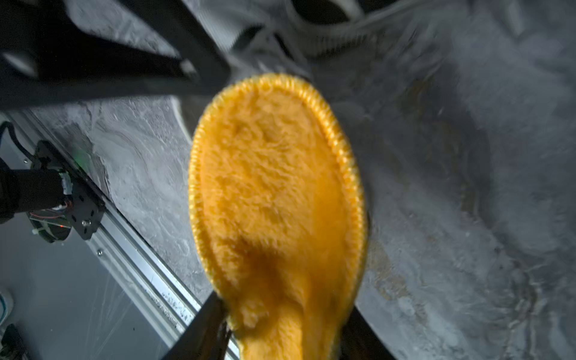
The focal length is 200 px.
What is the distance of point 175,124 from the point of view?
272mm

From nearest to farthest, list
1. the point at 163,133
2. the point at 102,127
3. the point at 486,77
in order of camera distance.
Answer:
the point at 486,77, the point at 163,133, the point at 102,127

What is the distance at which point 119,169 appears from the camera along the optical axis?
31.8 centimetres

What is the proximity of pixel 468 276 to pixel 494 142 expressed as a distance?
4.32 inches

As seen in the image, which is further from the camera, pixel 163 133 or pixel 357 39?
pixel 163 133

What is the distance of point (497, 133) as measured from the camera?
0.554 feet

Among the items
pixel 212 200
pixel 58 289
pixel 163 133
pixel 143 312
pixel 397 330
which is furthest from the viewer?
pixel 58 289

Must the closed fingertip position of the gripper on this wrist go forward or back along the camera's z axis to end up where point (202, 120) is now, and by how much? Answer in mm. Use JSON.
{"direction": "back", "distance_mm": 20}

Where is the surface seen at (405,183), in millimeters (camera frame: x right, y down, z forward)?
(120, 6, 191)

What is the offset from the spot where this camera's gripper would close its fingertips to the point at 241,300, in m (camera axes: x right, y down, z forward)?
(-0.015, -0.006, -0.017)

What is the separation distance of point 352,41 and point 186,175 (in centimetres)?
24.1

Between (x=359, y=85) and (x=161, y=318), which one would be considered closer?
(x=359, y=85)

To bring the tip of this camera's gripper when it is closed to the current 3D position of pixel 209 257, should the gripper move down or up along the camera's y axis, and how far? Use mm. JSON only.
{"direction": "up", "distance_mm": 20}

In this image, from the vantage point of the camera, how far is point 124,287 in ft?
1.044

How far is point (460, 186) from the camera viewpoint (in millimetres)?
178

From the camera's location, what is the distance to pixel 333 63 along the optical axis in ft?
0.681

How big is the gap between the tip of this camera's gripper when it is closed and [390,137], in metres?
0.168

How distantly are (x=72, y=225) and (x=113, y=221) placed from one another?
0.089 meters

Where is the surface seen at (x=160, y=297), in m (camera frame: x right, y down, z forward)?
(-0.173, 0.166, 0.294)

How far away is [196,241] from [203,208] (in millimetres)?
13

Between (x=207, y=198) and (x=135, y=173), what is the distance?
0.293m

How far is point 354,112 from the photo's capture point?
0.203m

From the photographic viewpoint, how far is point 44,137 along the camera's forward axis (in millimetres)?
380

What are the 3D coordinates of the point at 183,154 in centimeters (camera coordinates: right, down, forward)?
(-12.7, -2.6, 26.9)

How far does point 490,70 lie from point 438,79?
36 mm

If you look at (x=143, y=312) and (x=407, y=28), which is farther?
(x=143, y=312)

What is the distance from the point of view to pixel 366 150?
0.201 meters
